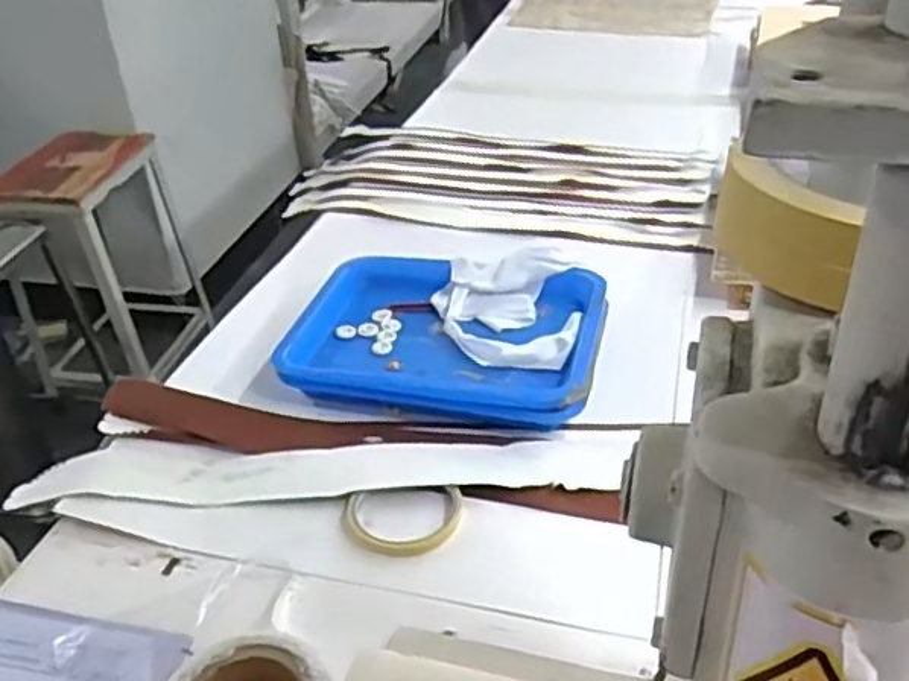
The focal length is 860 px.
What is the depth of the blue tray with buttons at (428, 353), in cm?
83.6
